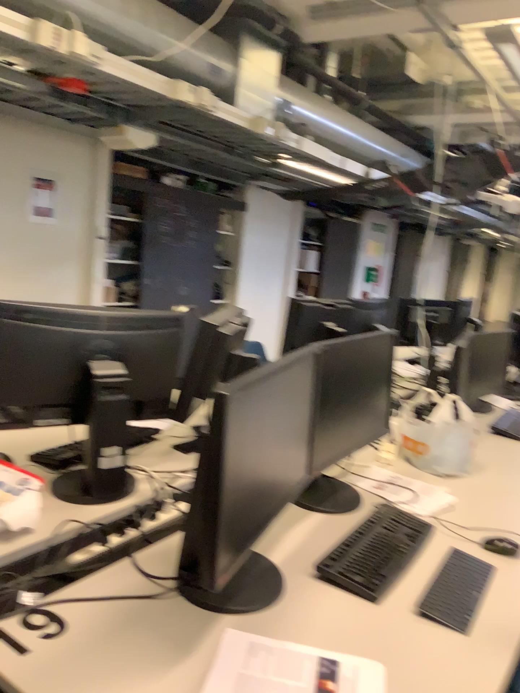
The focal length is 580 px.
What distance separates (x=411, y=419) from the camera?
2.14m

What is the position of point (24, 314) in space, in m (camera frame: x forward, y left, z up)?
(1.55, 0.64, 0.08)

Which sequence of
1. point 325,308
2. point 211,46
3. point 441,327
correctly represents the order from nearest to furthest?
point 325,308, point 211,46, point 441,327

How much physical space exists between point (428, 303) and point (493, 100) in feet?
4.70

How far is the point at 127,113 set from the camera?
3297mm

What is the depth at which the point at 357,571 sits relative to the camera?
1.35 metres

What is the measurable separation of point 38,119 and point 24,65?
2.04 metres

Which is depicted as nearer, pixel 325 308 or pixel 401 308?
pixel 325 308

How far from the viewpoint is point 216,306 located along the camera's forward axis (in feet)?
6.90

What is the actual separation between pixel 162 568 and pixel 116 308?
0.77 m

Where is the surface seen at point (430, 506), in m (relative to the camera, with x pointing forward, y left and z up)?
(1.82, -0.53, -0.51)

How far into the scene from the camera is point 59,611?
3.70ft

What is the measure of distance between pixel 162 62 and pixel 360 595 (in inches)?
106

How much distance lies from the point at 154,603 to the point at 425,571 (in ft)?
2.17

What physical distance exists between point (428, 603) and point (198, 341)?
1016 mm

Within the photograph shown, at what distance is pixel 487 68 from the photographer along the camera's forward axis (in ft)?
12.4

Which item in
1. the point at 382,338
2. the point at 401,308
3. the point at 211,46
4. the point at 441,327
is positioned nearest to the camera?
the point at 382,338

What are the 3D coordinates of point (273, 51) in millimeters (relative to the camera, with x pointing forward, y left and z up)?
(3607, -78, 1836)

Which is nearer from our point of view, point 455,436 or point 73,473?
point 73,473

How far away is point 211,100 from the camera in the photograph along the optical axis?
3053 millimetres

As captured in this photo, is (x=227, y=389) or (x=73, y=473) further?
(x=73, y=473)

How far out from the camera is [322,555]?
1438 millimetres

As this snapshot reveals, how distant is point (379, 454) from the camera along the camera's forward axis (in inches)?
87.2
